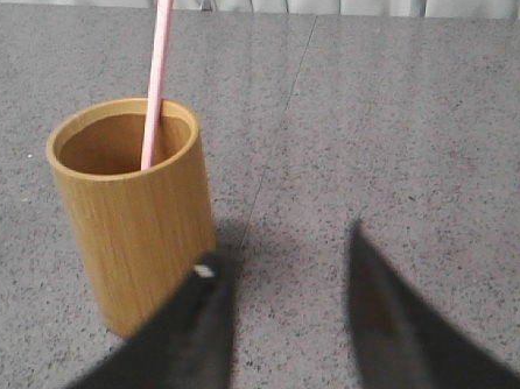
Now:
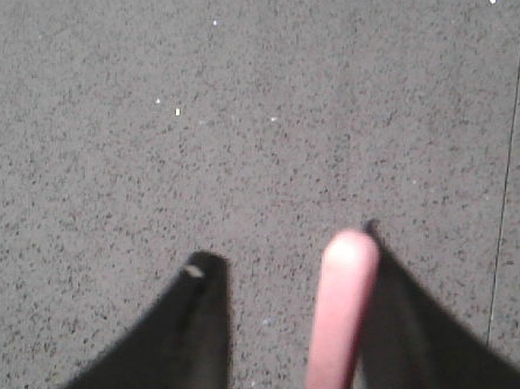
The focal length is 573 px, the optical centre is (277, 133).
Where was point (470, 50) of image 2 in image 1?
[276, 51]
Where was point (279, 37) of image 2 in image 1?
hidden
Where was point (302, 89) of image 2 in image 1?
[172, 69]
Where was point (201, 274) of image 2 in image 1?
on the gripper
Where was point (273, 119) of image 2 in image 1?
hidden
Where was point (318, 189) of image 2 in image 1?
hidden
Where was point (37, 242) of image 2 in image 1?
out of view
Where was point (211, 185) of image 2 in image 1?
hidden
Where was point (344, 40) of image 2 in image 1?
[201, 47]
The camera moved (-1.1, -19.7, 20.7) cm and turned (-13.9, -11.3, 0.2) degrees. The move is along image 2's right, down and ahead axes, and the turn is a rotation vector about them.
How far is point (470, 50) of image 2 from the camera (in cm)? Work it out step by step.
Same point in image 1: (276, 51)
Lens distortion: small
With the camera's turn undone = (276, 51) rotated by (13.9, 11.3, -0.2) degrees = (394, -103)
Shift in y = -103 - 50 = -153 px
Pixels from centre = -103 - 133 = -236 px
Depth = (focal length * move down - pixels from centre * move ahead) / shift = (573 * (-19.7) - (-236) * 20.7) / (-153) = (-11288.1 - (-4885.2)) / (-153) = -6402.9 / (-153) = 41.8 cm
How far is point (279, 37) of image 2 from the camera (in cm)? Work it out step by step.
Same point in image 1: hidden, so can't triangulate
Depth ~ 46.3 cm
